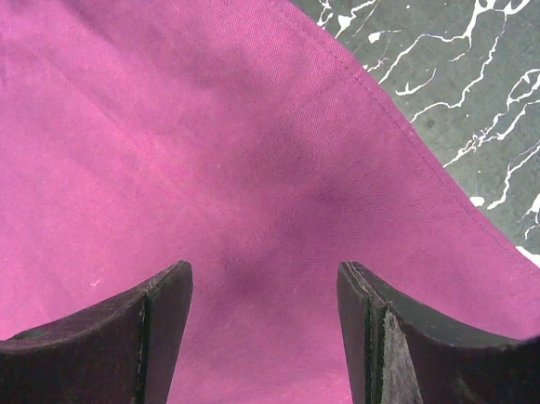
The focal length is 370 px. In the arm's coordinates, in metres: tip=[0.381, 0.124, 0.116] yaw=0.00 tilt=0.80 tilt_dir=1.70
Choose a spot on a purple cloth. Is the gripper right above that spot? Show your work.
Purple cloth: pixel (209, 134)
Where the gripper would land: (278, 247)
Gap right in the picture ≈ -0.033 m
Gap up in the picture ≈ 0.060 m
Picture right, in the arm's axes = (cos(yaw), sin(yaw)) = (cos(0.00), sin(0.00)) = (1.000, 0.000)
Picture up, in the arm's axes = (-sin(yaw), cos(yaw)) = (0.000, 1.000)
Move = gap right · picture right + gap up · picture up = -0.033 · (1.000, 0.000) + 0.060 · (0.000, 1.000) = (-0.033, 0.060) m
New position = tip + move = (0.381, 0.124) + (-0.033, 0.060) = (0.348, 0.184) m
Distance to move = √((-0.033)² + 0.060²) = 0.068 m
Lined up (within 0.02 m)? 0.068 ≥ 0.02, so no
